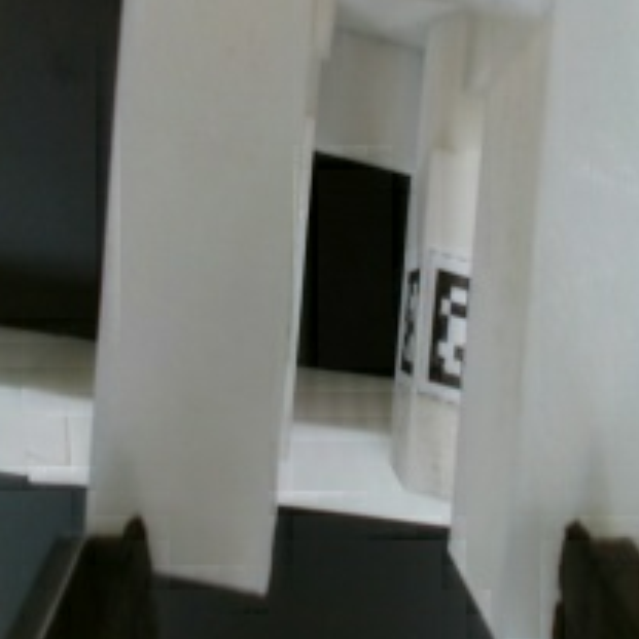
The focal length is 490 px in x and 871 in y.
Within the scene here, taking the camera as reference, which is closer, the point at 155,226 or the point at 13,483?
the point at 155,226

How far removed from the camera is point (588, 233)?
84mm

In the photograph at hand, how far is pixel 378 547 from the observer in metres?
0.221

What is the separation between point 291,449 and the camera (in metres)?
0.179

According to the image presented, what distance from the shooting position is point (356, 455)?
18.0cm

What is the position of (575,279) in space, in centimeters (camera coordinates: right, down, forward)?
(4.4, -0.4, 8.4)

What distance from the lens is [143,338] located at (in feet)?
0.267

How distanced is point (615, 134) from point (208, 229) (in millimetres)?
71

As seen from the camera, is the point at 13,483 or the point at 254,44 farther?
the point at 13,483

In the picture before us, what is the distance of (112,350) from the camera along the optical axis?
0.081 m

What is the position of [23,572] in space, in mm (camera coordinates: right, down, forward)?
(-133, 64, 221)

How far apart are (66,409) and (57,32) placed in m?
0.077

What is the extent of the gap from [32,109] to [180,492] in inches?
5.74

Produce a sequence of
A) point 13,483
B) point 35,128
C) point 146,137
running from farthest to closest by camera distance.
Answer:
point 13,483, point 35,128, point 146,137

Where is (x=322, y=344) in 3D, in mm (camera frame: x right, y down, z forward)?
(1, 6, 202)

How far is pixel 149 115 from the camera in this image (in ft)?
0.264

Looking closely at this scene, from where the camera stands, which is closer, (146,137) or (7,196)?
(146,137)

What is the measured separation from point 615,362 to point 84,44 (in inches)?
7.03

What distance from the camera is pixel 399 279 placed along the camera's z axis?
7.79 inches

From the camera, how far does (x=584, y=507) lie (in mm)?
84

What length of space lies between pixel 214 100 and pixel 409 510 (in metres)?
0.130

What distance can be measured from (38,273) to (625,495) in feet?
0.659

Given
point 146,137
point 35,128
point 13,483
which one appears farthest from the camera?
point 13,483
